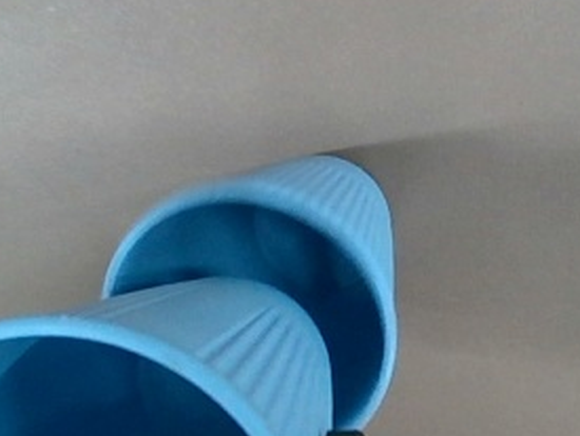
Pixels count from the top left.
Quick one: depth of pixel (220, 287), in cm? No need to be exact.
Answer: It's 23 cm away.
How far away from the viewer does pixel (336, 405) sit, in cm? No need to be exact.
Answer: Roughly 33 cm.
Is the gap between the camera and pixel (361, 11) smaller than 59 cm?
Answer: yes
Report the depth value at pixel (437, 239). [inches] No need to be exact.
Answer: It's 12 in away.
